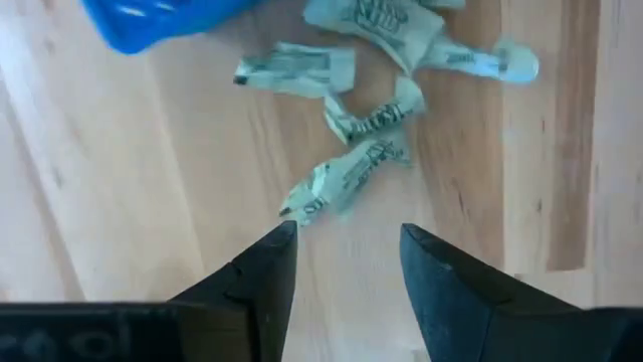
**Question:** How far left/right must the TCP travel to sit in line with the blue basket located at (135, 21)? (in inches)
**Answer:** Left 3.2 in.

**Question:** Would a 4 in advance of the TCP along its approach vector fall short of the pale green packet located at (336, 181)?
**Answer:** No.

**Question:** How much more must the gripper move forward for its fingers to be level with the blue basket? (in inches)
**Answer:** About 1.5 in.

